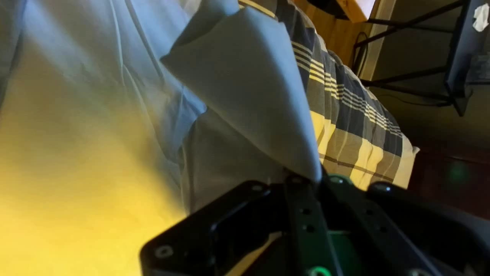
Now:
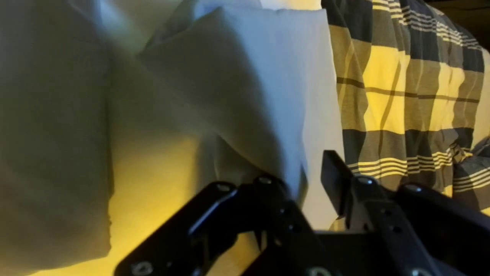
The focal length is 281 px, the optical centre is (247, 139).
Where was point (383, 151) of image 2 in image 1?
hidden
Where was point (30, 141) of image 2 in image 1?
out of view
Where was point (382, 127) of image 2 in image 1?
hidden
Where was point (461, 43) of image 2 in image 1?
[385, 127]
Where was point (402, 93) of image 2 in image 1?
[323, 156]
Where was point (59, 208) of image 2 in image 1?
out of view
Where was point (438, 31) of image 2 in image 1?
[366, 112]
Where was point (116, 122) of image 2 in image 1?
[8, 107]
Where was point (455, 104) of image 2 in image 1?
[372, 177]
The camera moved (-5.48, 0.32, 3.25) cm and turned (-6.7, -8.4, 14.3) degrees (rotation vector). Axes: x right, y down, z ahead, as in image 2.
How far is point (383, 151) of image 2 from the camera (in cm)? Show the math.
In image 1: hidden, so can't triangulate
Depth by eye ≈ 56.2 cm
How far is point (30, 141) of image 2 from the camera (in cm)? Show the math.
In image 1: out of view, so can't triangulate
Depth by eye ≈ 16.5 cm
